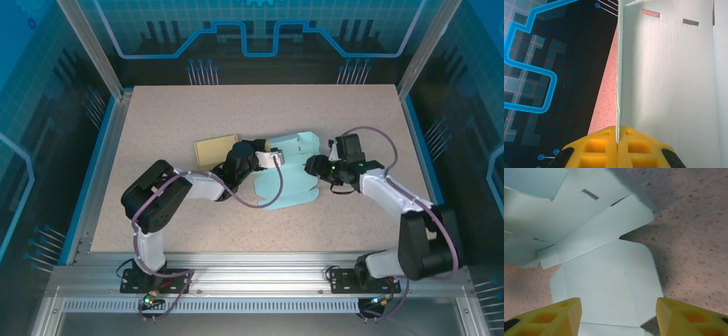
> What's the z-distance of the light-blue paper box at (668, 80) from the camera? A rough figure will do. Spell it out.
Twelve centimetres.
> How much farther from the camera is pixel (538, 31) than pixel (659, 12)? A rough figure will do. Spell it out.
Twenty-seven centimetres.
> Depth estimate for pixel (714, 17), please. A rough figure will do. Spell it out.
Fourteen centimetres.
